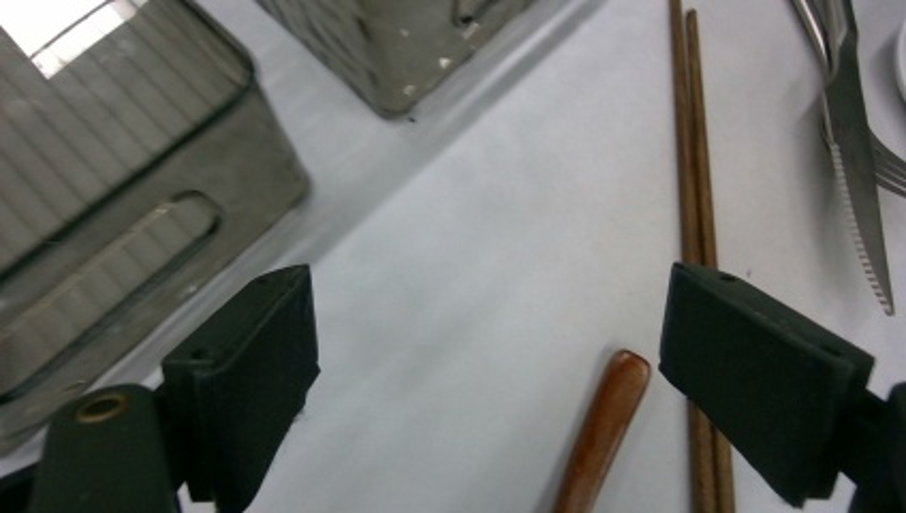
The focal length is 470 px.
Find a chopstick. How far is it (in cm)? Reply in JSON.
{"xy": [708, 447], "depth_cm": 17.7}
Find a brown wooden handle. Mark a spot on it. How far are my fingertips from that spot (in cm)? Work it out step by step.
Where the fingertips would meet: at (492, 287), depth ~ 11.4 cm
Brown wooden handle: at (625, 381), depth ~ 17.6 cm
Forward = object depth - fingertip depth = 17.6 - 11.4 = 6.2 cm
Right of the fingertips ~ 5.6 cm
Down from the fingertips ~ 4.0 cm
Distance = sqrt(forward**2 + right**2 + down**2) = sqrt(6.2**2 + 5.6**2 + 4.0**2) = 9.3 cm
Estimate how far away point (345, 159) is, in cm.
19.5
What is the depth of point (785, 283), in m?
0.195
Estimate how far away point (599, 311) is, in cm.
18.8
